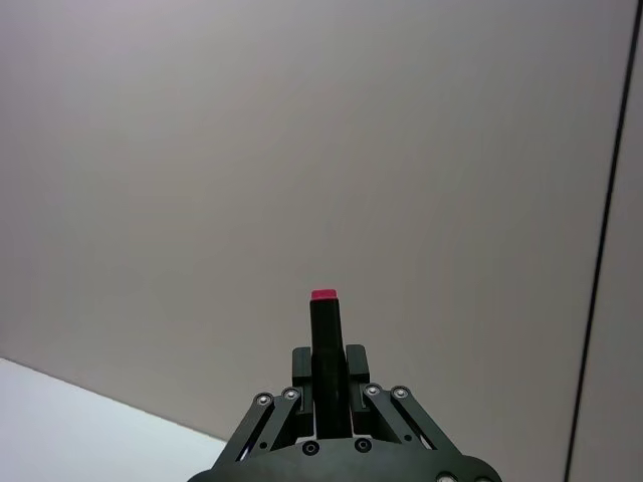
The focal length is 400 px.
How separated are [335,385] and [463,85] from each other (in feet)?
0.975

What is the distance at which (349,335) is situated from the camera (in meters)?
0.434

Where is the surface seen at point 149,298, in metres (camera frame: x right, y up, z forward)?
(-0.238, -0.080, 0.551)

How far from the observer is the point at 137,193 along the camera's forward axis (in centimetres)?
52.0

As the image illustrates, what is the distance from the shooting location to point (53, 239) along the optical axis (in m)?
0.612

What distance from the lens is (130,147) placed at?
0.508m

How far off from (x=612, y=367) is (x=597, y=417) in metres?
0.049

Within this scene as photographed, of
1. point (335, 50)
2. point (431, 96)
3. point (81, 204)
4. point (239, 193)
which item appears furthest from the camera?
point (81, 204)

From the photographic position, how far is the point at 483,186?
0.348 meters

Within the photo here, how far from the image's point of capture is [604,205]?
31.3 cm

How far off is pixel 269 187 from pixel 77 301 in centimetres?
40.3

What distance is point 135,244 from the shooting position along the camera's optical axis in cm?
54.0

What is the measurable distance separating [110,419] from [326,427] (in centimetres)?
56.0

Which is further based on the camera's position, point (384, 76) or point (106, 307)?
point (106, 307)

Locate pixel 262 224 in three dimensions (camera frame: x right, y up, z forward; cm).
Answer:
(-6.5, 1.9, 45.3)

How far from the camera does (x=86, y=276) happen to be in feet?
1.957

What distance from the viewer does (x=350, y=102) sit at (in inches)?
15.18

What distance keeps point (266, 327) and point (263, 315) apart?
0.016 m

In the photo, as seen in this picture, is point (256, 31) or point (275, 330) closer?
point (256, 31)

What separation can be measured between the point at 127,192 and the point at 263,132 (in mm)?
225

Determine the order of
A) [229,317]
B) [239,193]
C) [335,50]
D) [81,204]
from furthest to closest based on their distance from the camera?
[81,204]
[229,317]
[239,193]
[335,50]

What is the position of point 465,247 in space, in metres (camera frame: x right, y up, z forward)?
(0.135, -0.006, 0.364)

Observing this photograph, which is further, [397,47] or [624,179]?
[397,47]
